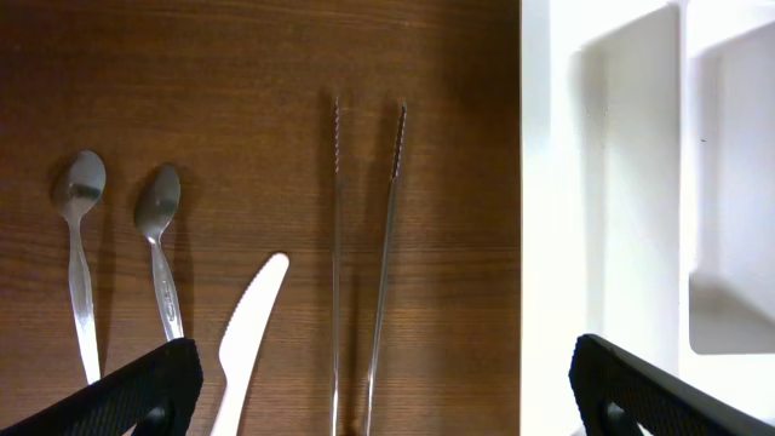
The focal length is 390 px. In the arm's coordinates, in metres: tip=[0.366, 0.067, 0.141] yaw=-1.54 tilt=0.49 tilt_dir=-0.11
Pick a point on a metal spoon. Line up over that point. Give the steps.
Metal spoon: pixel (79, 187)
Spot straight below the gripper: (369, 280)
Offset right in the image ≈ -0.171 m
Offset up in the image ≈ 0.055 m
Image right, in the arm's axes = (cos(yaw), sin(yaw)) = (cos(-1.54), sin(-1.54)) = (0.031, -1.000)
Image up, in the arm's axes = (-sin(yaw), cos(yaw)) = (1.000, 0.031)
Move = offset right * image right + offset up * image up = -0.171 * (0.031, -1.000) + 0.055 * (1.000, 0.031) = (0.050, 0.173) m
Target = tip + move = (0.366, 0.067) + (0.050, 0.173) = (0.416, 0.240) m
Distance to move = sqrt(0.050^2 + 0.173^2) = 0.180 m
Lined up before moving (within 0.02 m)? 0.180 >= 0.02, so no
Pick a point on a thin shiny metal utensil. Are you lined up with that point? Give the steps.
Thin shiny metal utensil: pixel (402, 120)
Spot straight below the gripper: (369, 280)
Offset right in the image ≈ 0.020 m
Offset up in the image ≈ 0.100 m
Image right, in the arm's axes = (cos(yaw), sin(yaw)) = (cos(-1.54), sin(-1.54)) = (0.031, -1.000)
Image up, in the arm's axes = (-sin(yaw), cos(yaw)) = (1.000, 0.031)
Move = offset right * image right + offset up * image up = 0.020 * (0.031, -1.000) + 0.100 * (1.000, 0.031) = (0.101, -0.017) m
Target = tip + move = (0.366, 0.067) + (0.101, -0.017) = (0.467, 0.050) m
Distance to move = sqrt(0.101^2 + (-0.017)^2) = 0.102 m
Lined up (within 0.02 m)? 0.102 >= 0.02, so no
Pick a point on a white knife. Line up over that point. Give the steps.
White knife: pixel (244, 334)
Spot straight below the gripper: (369, 280)
Offset right in the image ≈ -0.076 m
Offset up in the image ≈ -0.033 m
Image right, in the arm's axes = (cos(yaw), sin(yaw)) = (cos(-1.54), sin(-1.54)) = (0.031, -1.000)
Image up, in the arm's axes = (-sin(yaw), cos(yaw)) = (1.000, 0.031)
Move = offset right * image right + offset up * image up = -0.076 * (0.031, -1.000) + (-0.033) * (1.000, 0.031) = (-0.035, 0.075) m
Target = tip + move = (0.366, 0.067) + (-0.035, 0.075) = (0.331, 0.142) m
Distance to move = sqrt((-0.035)^2 + 0.075^2) = 0.083 m
Lined up before moving (within 0.02 m)? 0.083 >= 0.02, so no
